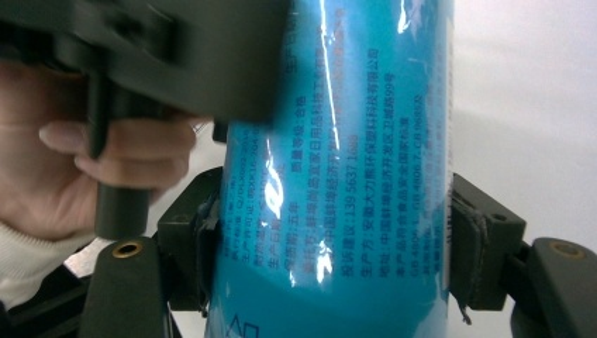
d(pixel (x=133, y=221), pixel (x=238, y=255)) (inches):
5
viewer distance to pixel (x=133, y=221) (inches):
6
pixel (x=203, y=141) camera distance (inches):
13
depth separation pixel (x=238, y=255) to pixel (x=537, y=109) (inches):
5
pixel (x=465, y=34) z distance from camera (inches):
9
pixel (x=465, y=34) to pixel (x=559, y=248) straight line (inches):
9
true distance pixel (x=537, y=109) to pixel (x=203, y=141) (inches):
11
